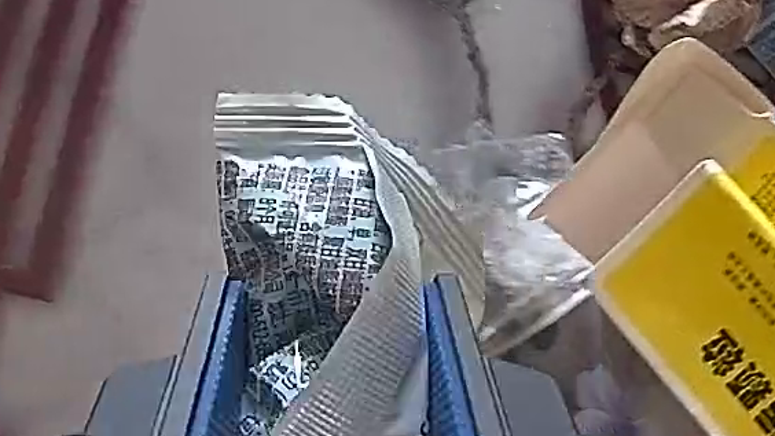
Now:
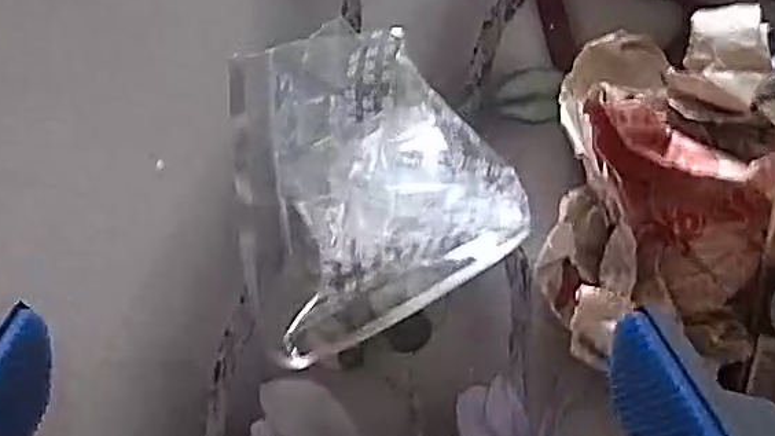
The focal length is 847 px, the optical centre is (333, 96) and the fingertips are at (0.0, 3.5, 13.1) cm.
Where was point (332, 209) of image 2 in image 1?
[507, 252]
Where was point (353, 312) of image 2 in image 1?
[512, 325]
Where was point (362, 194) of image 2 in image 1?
[525, 242]
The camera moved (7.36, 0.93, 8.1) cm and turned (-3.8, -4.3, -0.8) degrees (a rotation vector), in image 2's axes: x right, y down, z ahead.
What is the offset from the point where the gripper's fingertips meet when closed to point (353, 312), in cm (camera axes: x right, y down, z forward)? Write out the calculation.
In image 1: (512, 325)
Lens distortion: small
With the camera's turn undone = (512, 325) rotated by (3.8, 4.3, 0.8) degrees = (573, 272)
Parallax in x = 573 - 353 = 220 px
Pixels from centre = 573 - 333 = 240 px
Depth = (focal length × move right - pixels from centre × move ahead) / parallax = (847 × 7.36 - 240 × 8.1) / 220 = (6233.92 - 1944) / 220 = 4289.92 / 220 = 19.5 cm
Right of the camera = (x - centre x) × depth / focal length = (353 - 333) × 19.5 / 847 = 0.5 cm
Down from the camera = (y - centre y) × depth / focal length = (312 - 96) × 19.5 / 847 = 5.0 cm
From the fingertips = (right, down, depth) - fingertips = (0.5, 5.0, 19.5) - (0.0, 3.5, 13.1) = (0.5, 1.5, 6.4) cm
Would closing now pinch that exact spot? no
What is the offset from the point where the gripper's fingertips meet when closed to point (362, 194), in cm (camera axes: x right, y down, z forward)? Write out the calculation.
In image 1: (525, 242)
Lens distortion: small
With the camera's turn undone = (525, 242) rotated by (3.8, 4.3, 0.8) degrees = (589, 190)
Parallax in x = 589 - 362 = 227 px
Pixels from centre = 589 - 333 = 256 px
Depth = (focal length × move right - pixels from centre × move ahead) / parallax = (847 × 7.36 - 256 × 8.1) / 227 = (6233.92 - 2073.6) / 227 = 4160.32 / 227 = 18.3 cm
Right of the camera = (x - centre x) × depth / focal length = (362 - 333) × 18.3 / 847 = 0.6 cm
Down from the camera = (y - centre y) × depth / focal length = (194 - 96) × 18.3 / 847 = 2.1 cm
From the fingertips = (right, down, depth) - fingertips = (0.6, 2.1, 18.3) - (0.0, 3.5, 13.1) = (0.6, -1.4, 5.2) cm
Would closing now pinch that exact spot? no
